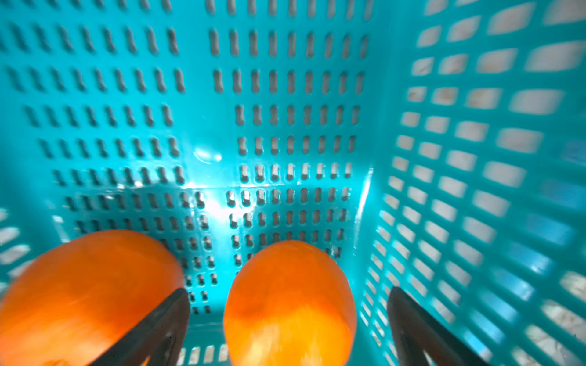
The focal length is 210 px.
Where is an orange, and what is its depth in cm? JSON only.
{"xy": [290, 314], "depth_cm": 9.6}
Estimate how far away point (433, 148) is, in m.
0.093
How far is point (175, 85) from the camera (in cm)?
10.1
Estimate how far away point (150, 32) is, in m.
0.093
